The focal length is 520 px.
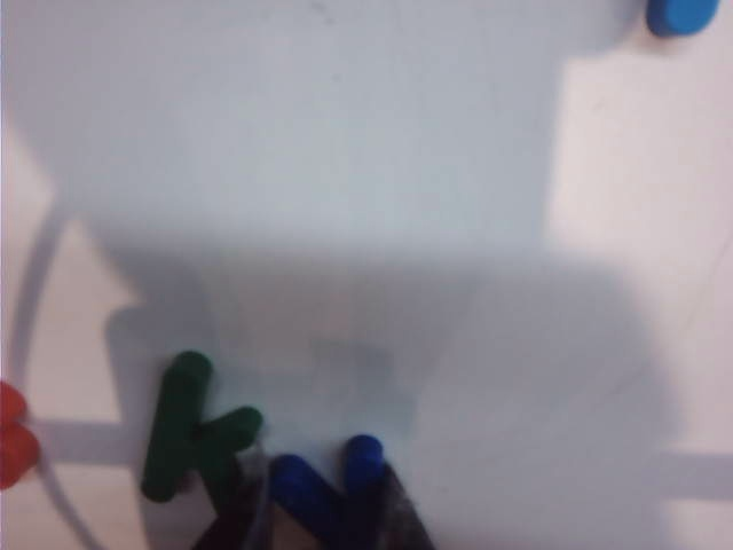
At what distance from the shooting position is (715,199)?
0.250 ft

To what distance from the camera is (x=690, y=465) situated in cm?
9.1

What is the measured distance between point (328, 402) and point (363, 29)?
0.060 meters

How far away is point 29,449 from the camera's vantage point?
0.098 meters

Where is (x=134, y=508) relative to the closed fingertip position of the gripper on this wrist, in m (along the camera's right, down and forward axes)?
(-0.038, 0.009, 0.006)

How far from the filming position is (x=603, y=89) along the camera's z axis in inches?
2.83

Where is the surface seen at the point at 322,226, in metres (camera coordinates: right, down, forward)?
(-0.008, -0.007, 0.080)

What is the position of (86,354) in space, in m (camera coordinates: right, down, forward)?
(-0.049, 0.014, 0.090)

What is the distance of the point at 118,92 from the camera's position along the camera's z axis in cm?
7.4

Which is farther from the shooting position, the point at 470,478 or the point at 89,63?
the point at 470,478

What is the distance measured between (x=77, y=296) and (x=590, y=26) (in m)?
0.087

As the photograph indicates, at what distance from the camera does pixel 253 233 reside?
8.1 centimetres

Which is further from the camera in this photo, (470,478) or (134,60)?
(470,478)

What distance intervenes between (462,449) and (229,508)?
0.131 feet

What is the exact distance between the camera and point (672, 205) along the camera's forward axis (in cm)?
7.7

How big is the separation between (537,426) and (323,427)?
3.7 cm

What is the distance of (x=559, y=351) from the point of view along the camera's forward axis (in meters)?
0.085

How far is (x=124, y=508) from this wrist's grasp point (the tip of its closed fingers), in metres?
0.041

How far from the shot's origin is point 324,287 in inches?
3.30

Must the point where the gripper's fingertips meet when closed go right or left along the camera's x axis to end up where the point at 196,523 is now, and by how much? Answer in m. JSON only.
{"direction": "left", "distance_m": 0.026}

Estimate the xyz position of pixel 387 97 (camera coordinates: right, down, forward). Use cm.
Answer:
(0.2, -2.5, 7.4)
